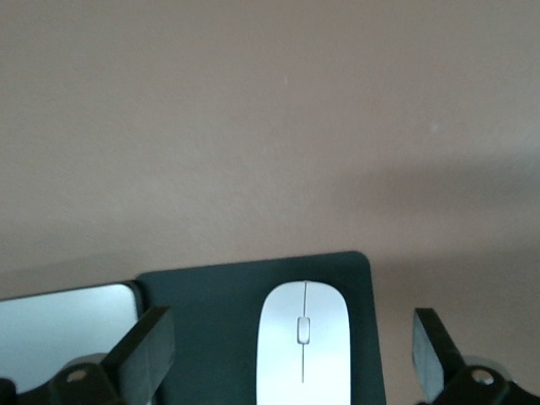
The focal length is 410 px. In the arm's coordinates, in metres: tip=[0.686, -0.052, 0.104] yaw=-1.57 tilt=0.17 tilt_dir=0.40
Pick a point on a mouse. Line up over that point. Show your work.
Mouse: at (305, 324)
Where the gripper would land: (313, 284)
Offset right in the picture ≈ -0.006 m
Offset up in the picture ≈ -0.025 m
Picture right, in the arm's axes = (cos(yaw), sin(yaw)) = (cos(-1.57), sin(-1.57)) = (0.001, -1.000)
Picture up, in the arm's axes = (-sin(yaw), cos(yaw)) = (1.000, 0.001)
Move = offset right × picture right + offset up × picture up = -0.006 × (0.001, -1.000) + (-0.025) × (1.000, 0.001) = (-0.025, 0.006) m
New position = tip + move = (0.686, -0.052) + (-0.025, 0.006) = (0.661, -0.046) m
Distance to move = √((-0.025)² + 0.006²) = 0.026 m
Lined up before moving (within 0.02 m)? 0.026 ≥ 0.02, so no
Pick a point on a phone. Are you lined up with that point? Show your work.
Phone: at (31, 335)
Where the gripper would land: (313, 284)
Offset right in the picture ≈ -0.188 m
Offset up in the picture ≈ -0.033 m
Picture right, in the arm's axes = (cos(yaw), sin(yaw)) = (cos(-1.57), sin(-1.57)) = (0.001, -1.000)
Picture up, in the arm's axes = (-sin(yaw), cos(yaw)) = (1.000, 0.001)
Move = offset right × picture right + offset up × picture up = -0.188 × (0.001, -1.000) + (-0.033) × (1.000, 0.001) = (-0.033, 0.188) m
New position = tip + move = (0.686, -0.052) + (-0.033, 0.188) = (0.653, 0.136) m
Distance to move = √((-0.033)² + 0.188²) = 0.191 m
Lined up (within 0.02 m)? 0.191 ≥ 0.02, so no
